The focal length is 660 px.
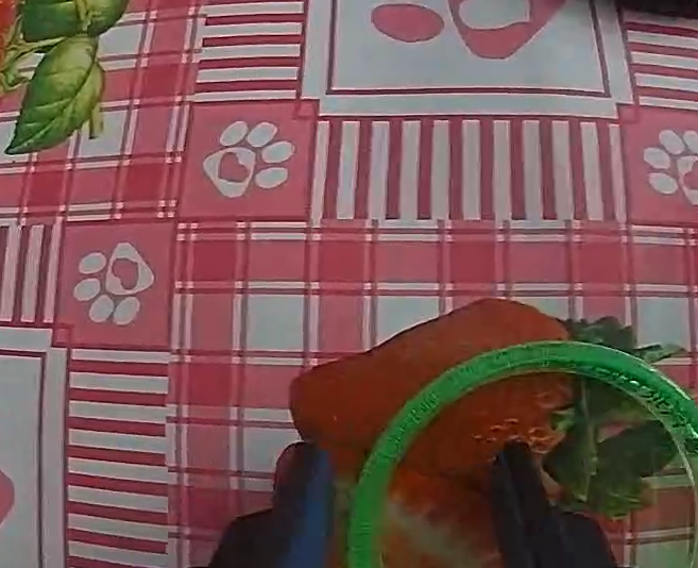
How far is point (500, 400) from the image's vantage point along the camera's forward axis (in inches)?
4.99

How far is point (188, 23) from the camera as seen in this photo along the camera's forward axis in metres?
0.153

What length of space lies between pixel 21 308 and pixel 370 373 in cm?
8.4

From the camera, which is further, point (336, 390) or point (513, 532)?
point (336, 390)

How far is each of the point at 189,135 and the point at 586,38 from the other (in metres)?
0.096

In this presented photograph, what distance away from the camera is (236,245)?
0.139 meters

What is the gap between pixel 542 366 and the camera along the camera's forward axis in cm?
12.5

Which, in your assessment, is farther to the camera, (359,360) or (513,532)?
(359,360)

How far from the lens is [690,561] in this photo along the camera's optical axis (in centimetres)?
11.5

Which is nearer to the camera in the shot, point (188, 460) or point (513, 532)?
point (513, 532)

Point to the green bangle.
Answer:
(543, 471)

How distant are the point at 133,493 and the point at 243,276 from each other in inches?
2.07

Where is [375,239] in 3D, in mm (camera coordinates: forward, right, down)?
(136, 5, -9)

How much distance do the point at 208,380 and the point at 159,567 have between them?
42 millimetres

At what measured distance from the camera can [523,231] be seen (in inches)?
5.25

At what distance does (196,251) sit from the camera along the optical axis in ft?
0.458

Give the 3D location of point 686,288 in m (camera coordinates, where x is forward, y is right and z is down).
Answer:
(0.127, 0.072, 0.001)

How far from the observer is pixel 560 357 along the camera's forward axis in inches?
4.86
